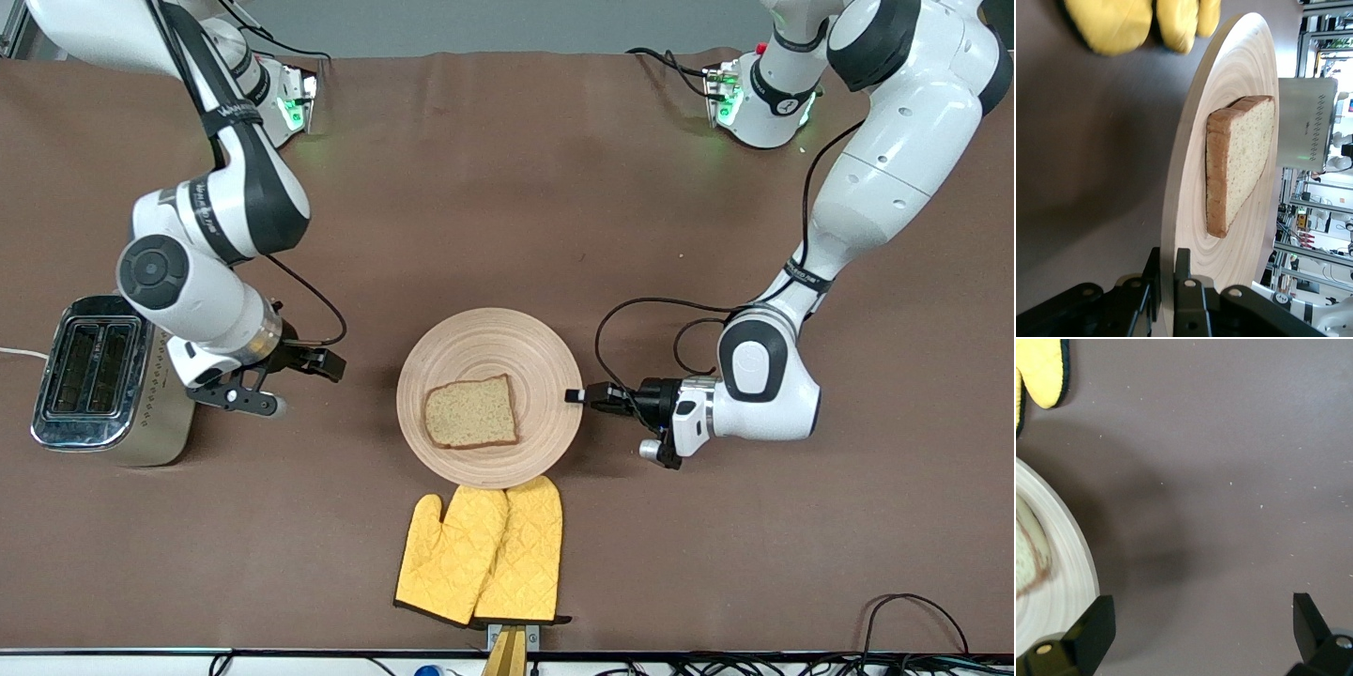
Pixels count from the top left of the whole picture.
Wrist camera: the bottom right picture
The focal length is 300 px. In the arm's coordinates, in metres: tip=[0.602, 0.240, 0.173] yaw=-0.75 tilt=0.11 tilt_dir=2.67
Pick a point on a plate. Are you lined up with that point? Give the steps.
Plate: at (1069, 550)
Where the gripper would land: (1229, 520)
Error right in the picture: about -0.148 m
Error up in the picture: about -0.017 m
Picture right, in the arm's axes = (cos(yaw), sin(yaw)) = (cos(-0.75), sin(-0.75)) = (0.732, -0.682)
Picture up, in the arm's axes = (-sin(yaw), cos(yaw)) = (0.682, 0.732)
Move = error right * picture right + error up * picture up = -0.148 * (0.732, -0.682) + (-0.017) * (0.682, 0.732) = (-0.120, 0.088) m
New position = tip + move = (0.602, 0.240) + (-0.120, 0.088) = (0.482, 0.328) m
Length of the move = sqrt((-0.120)^2 + 0.088^2) = 0.149 m
Lined up (within 0.02 m)? 0.149 >= 0.02, so no
